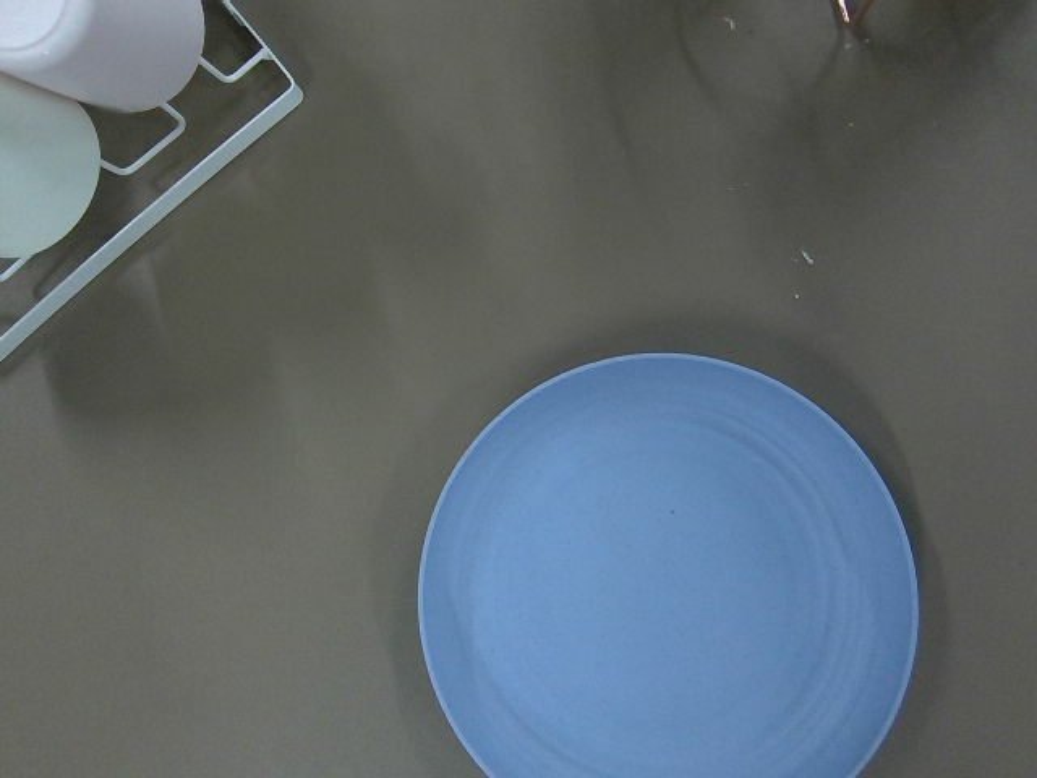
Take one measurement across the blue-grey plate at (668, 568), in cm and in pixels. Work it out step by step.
Real span ~ 22.8 cm
Edges: (420, 565), (914, 565)
Span in pixels = 914 - 420 = 494 px
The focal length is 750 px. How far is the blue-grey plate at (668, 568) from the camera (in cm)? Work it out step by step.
Distance = focal length * real span / span in pixels = 750 * 22.8 / 494 = 34.6 cm
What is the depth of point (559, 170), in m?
0.39
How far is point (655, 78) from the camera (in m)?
0.39
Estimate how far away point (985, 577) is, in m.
0.36
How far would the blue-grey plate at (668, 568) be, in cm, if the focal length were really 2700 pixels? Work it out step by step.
Distance = focal length * real span / span in pixels = 2700 * 22.8 / 494 = 124.6 cm
